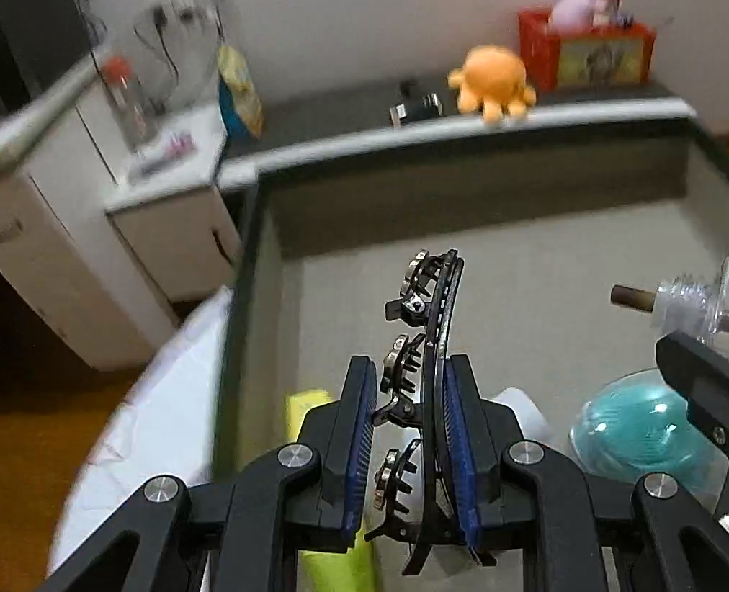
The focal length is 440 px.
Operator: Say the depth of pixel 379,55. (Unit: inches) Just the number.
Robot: 41.3
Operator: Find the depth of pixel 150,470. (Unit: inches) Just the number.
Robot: 7.8
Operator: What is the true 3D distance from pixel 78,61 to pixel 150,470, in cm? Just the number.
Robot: 109.4
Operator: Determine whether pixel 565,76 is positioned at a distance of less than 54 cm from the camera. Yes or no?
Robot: no
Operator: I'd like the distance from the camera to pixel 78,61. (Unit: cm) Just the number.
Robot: 82.3
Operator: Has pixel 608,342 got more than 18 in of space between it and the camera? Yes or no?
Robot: no
